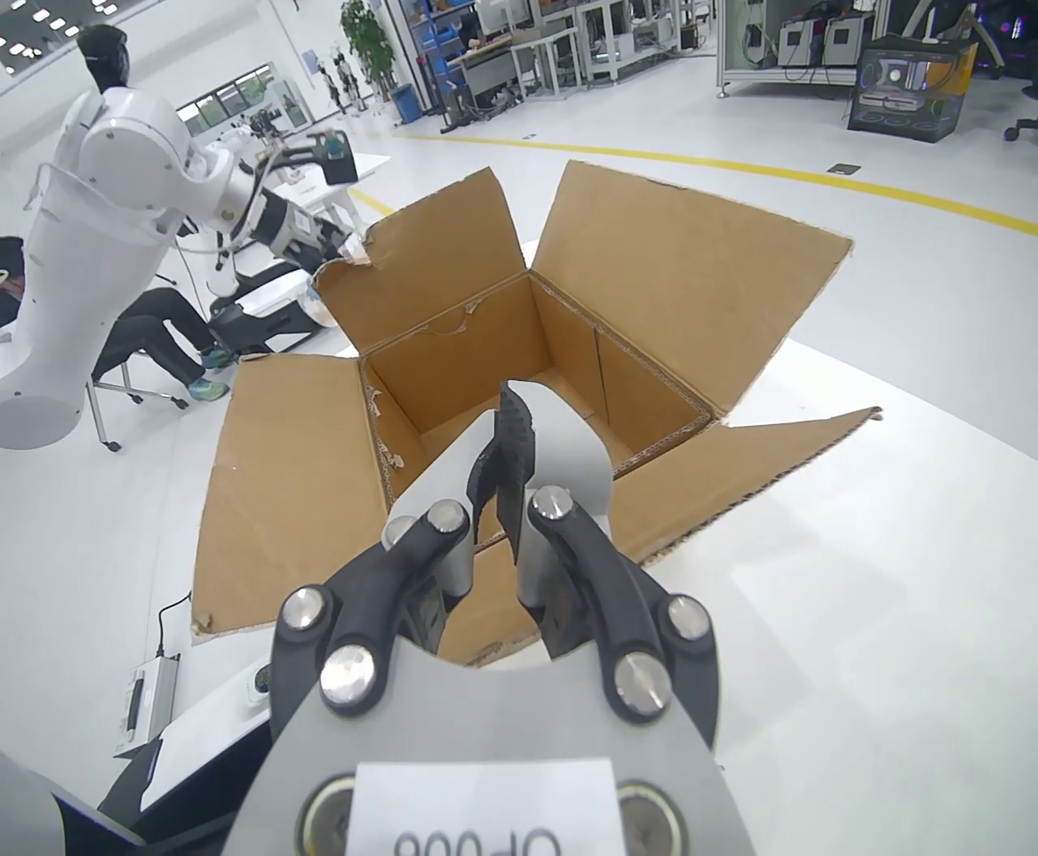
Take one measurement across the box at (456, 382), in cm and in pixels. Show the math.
True size ≈ 41.7 cm
Endpoints: (225, 422), (789, 327)
Size in the image = sqrt((789 - 225)^2 + (422 - 327)^2) = 572 px
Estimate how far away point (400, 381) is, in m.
0.478
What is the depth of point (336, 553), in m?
0.259
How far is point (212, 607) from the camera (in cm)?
21.6
